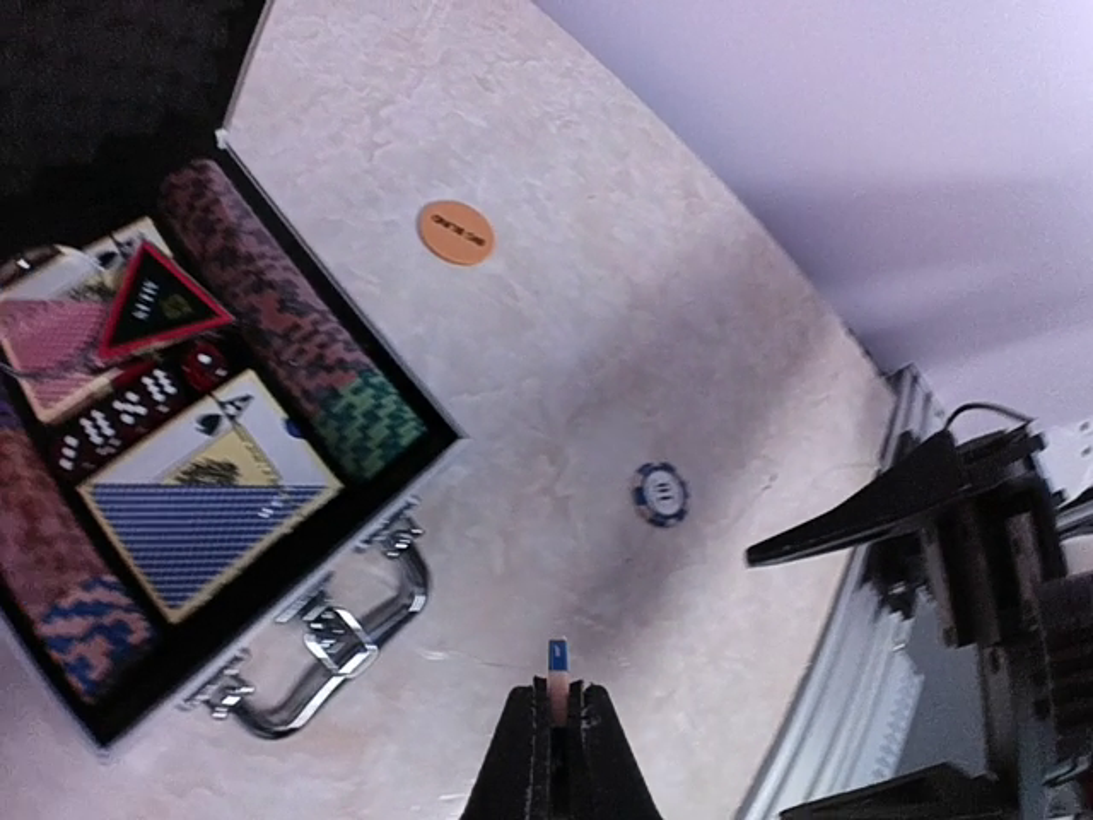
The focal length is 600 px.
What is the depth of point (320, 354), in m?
0.233
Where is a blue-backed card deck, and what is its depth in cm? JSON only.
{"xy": [192, 504], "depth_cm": 20.1}
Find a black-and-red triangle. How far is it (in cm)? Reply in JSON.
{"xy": [161, 308], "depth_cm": 21.2}
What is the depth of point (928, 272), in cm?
52.8
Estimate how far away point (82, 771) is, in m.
0.154
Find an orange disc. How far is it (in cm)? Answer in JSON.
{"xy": [453, 229], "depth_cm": 35.1}
